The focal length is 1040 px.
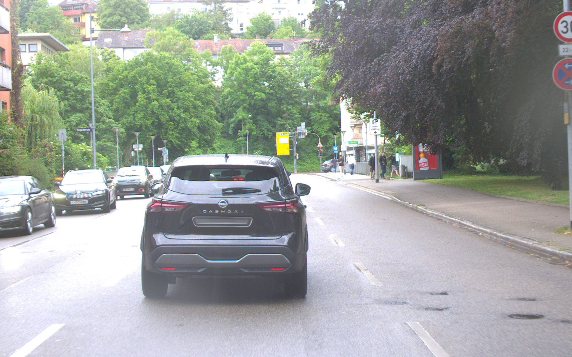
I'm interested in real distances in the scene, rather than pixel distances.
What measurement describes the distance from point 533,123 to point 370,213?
717cm

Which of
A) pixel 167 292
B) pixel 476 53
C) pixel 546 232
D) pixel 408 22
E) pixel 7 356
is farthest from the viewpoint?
pixel 408 22

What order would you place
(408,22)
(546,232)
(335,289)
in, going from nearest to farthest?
(335,289)
(546,232)
(408,22)

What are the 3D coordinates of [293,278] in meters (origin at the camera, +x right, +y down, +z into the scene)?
(0.07, 1.01, 10.54)

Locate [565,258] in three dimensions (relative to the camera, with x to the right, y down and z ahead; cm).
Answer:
(444, 127, 1659)

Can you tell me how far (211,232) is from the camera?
34.8 feet

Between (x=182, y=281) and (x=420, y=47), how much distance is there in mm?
25800

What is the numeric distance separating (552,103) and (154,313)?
27.0 meters

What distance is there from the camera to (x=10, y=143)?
146ft

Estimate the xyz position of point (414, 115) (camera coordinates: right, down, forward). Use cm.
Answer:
(504, -244, 4088)

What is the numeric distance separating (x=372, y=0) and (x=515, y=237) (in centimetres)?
2540

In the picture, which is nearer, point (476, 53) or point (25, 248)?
point (25, 248)

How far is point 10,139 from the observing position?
44.5 metres

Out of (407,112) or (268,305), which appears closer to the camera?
(268,305)

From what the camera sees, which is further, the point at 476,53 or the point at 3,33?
the point at 3,33

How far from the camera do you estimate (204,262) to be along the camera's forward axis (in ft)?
34.5

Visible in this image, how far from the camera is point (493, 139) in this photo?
4922cm

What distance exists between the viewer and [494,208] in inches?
1129

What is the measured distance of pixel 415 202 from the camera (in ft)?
114

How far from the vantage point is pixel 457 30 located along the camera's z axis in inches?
1360

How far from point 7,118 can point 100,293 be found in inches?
1336

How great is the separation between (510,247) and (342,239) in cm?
331

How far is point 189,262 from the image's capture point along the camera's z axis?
34.5 feet
